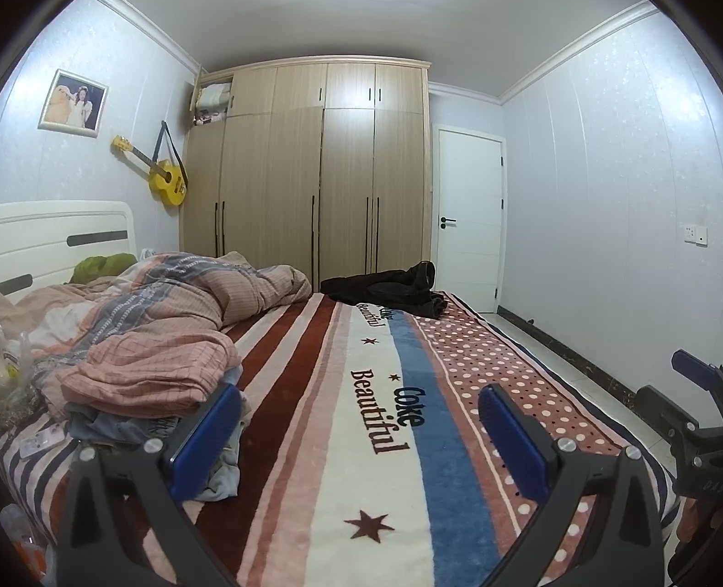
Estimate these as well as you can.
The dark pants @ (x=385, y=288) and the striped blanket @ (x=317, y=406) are 0.78 m apart.
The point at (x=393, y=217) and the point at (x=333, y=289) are 1.04 m apart.
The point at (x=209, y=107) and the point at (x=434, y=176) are 2.29 m apart.
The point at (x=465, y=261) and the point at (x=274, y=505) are 2.92 m apart.
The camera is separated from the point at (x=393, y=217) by 2.16 m.
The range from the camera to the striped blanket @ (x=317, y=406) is 0.50 m.
